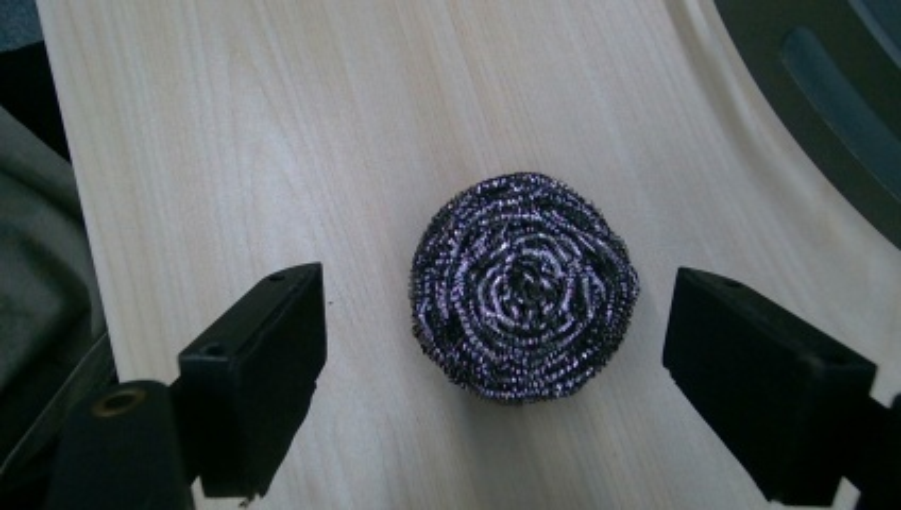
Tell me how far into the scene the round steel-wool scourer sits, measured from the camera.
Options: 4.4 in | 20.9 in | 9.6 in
4.4 in
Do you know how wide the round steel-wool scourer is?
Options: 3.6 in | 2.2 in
2.2 in
